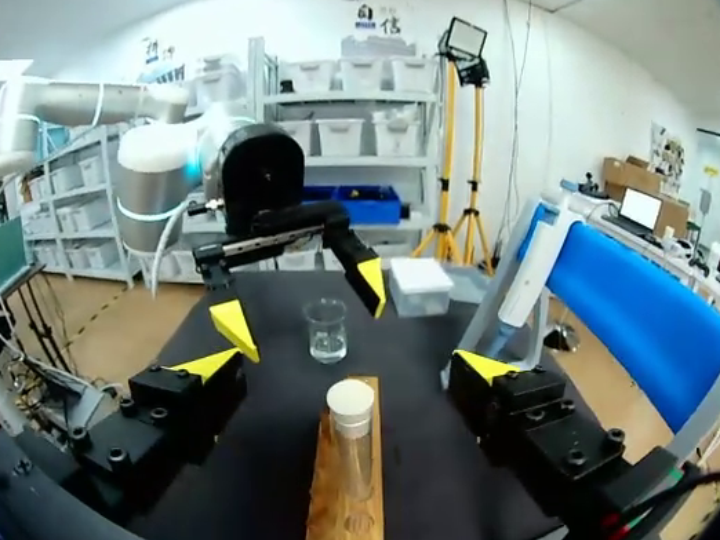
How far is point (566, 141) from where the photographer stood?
2091 mm

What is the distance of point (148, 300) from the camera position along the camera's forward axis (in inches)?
74.21

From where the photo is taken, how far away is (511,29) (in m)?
1.652

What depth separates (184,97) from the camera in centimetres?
50.2

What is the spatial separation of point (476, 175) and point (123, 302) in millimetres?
2942

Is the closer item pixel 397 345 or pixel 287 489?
pixel 287 489

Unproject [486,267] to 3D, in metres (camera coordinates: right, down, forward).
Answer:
(1.118, -0.008, 2.414)

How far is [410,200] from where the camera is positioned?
2330 millimetres

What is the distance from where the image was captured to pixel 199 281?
2.040 meters

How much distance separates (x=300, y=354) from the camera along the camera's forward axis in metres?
0.456

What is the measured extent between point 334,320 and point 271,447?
0.215 meters

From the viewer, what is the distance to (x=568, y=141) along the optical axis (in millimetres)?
2089

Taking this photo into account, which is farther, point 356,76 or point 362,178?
point 362,178

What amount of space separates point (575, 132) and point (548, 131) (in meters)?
0.393

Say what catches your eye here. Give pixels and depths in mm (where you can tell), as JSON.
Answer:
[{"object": "tube", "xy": [351, 433], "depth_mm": 123}, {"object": "rack", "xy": [344, 524]}, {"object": "small white box", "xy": [420, 283], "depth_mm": 541}, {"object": "glass beaker", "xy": [326, 329]}]

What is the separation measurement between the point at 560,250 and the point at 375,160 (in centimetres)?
162.3

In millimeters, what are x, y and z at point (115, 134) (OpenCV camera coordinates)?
(-2062, -1111, 1593)

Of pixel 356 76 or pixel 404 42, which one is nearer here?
pixel 356 76
